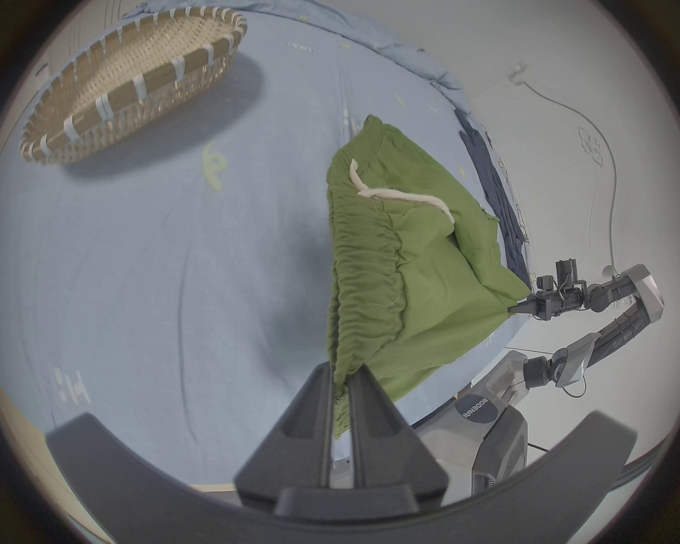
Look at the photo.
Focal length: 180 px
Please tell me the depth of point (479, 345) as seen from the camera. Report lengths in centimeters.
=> It's roughly 28.0 cm from the lens.
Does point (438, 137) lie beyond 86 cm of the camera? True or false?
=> false
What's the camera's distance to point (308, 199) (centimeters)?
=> Estimated at 16.2 cm.
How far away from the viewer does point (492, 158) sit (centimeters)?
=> 64.7 cm, roughly.
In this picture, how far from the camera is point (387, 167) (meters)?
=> Depth: 0.192 m.
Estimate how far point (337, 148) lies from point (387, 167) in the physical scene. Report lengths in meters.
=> That's roughly 0.062 m.
